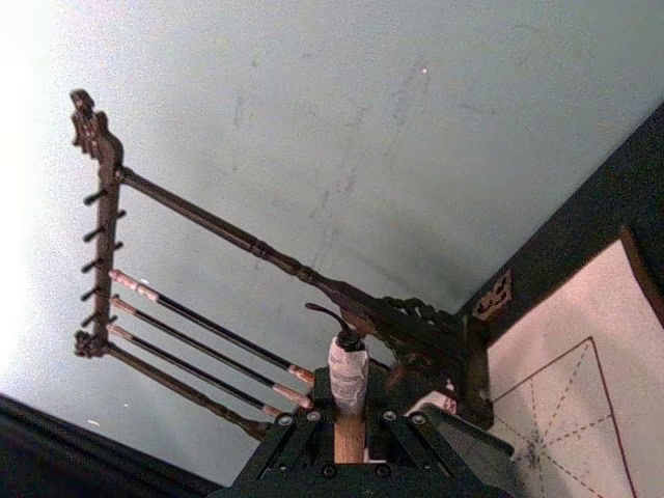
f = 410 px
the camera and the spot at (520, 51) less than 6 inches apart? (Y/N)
N

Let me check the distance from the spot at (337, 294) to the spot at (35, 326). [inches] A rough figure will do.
Estimated: 27 inches.

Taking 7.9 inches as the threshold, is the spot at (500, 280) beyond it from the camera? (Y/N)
Y

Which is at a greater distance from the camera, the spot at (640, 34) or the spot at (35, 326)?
The spot at (35, 326), I'd say.

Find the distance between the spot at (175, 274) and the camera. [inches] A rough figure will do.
I'd say 21 inches.

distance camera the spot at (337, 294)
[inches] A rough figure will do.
It's 12 inches away.

